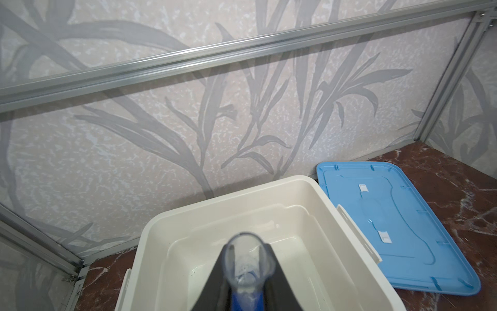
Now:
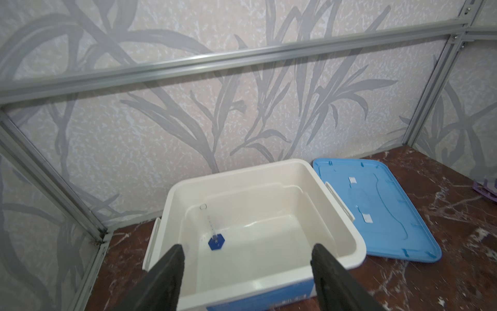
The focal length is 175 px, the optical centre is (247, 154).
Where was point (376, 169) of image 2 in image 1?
[388, 173]
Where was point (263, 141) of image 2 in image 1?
[259, 149]
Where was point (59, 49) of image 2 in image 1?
out of view
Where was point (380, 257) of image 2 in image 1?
[405, 290]
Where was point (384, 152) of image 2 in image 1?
[396, 151]
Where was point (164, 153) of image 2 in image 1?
[141, 173]
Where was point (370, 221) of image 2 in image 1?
[389, 240]
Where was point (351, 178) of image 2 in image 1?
[361, 185]
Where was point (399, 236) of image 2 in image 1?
[425, 260]
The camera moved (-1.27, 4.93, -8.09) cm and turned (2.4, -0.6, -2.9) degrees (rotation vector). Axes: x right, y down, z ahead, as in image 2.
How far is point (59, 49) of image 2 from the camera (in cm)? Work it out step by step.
Same point in image 1: out of view, so can't triangulate
Depth ≈ 33.3 cm
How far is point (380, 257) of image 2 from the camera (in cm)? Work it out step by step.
Same point in image 1: (405, 290)
Lens distortion: small, but non-square pixels can throw off triangulation
Depth ≈ 40.3 cm
